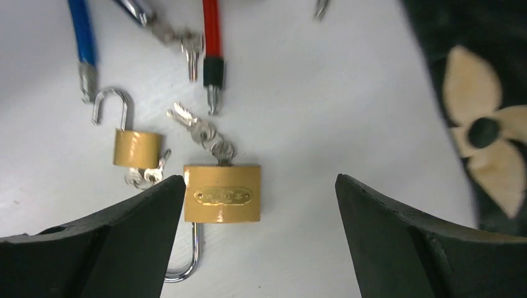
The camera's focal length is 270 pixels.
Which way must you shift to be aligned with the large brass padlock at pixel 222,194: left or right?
Left
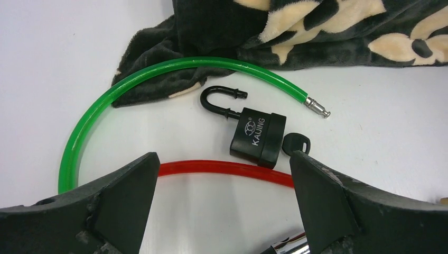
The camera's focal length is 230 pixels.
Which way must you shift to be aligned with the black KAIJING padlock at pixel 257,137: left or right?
Right
